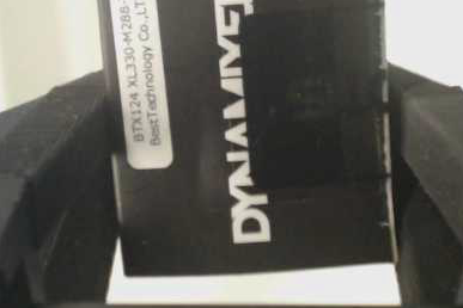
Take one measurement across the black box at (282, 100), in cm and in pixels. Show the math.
Physical size ≈ 4.6 cm
Edge pixels: (110, 113), (385, 93)
Size in the image = sqrt((385 - 110)^2 + (113 - 93)^2) = 276 px
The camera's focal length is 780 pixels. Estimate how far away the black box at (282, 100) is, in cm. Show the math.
Depth = focal length * physical size / size in the image = 780 * 4.6 / 276 = 13.0 cm
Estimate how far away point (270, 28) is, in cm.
12.8
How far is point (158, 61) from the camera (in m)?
0.13
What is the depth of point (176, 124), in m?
0.13
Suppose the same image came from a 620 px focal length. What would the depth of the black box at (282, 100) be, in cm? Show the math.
Depth = focal length * physical size / size in the image = 620 * 4.6 / 276 = 10.3 cm
